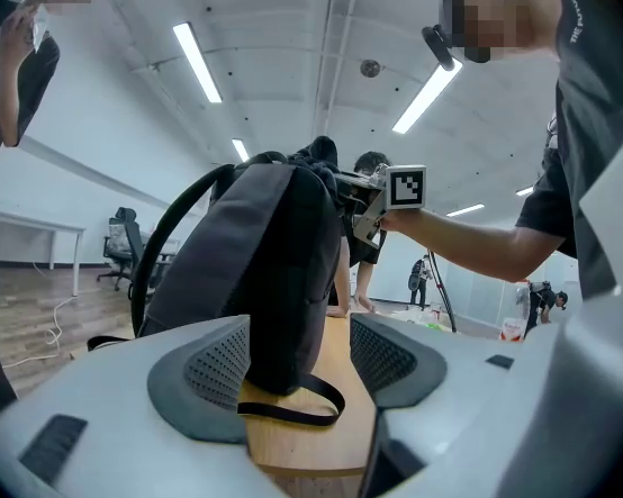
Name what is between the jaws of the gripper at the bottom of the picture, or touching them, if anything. Possibly a black backpack
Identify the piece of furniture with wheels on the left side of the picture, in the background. It is a dark office chair.
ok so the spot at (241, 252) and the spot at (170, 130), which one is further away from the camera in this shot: the spot at (170, 130)
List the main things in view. Backpack, wooden table, people, office chair, white desk, ceiling lights, gripper jaws, black-and-white marker
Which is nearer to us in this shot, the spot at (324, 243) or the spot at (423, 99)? the spot at (324, 243)
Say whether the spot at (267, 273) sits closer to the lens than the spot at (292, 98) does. yes
